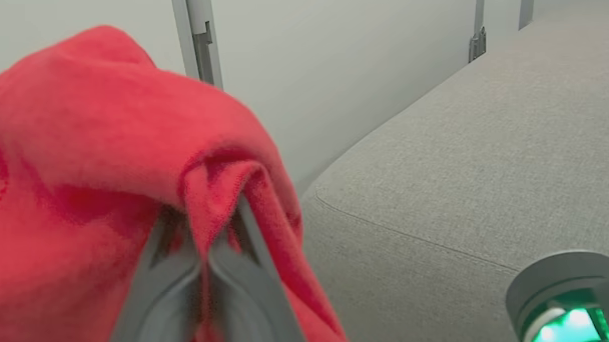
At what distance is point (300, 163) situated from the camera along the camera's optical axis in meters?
0.984

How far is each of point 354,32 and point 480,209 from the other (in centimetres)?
62.7

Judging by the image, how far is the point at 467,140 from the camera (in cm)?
59.0

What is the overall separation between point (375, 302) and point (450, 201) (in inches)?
4.91

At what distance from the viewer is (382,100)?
1196 mm

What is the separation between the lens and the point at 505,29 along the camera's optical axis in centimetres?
161.0

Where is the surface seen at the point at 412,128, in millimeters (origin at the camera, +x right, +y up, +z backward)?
(134, 55, -657)

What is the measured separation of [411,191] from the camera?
53.1cm

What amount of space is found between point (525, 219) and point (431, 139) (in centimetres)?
17.2

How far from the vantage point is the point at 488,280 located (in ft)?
1.466

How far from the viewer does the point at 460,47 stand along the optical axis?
59.52 inches

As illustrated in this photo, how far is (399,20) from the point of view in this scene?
45.98 inches

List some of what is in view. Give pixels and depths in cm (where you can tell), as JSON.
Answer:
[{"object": "lifted jersey", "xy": [28, 282]}, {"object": "seat", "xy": [577, 142], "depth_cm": 55.5}]

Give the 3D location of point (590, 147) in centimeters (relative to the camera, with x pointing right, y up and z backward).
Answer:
(28.4, 2.5, -54.5)

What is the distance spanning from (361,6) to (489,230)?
681mm
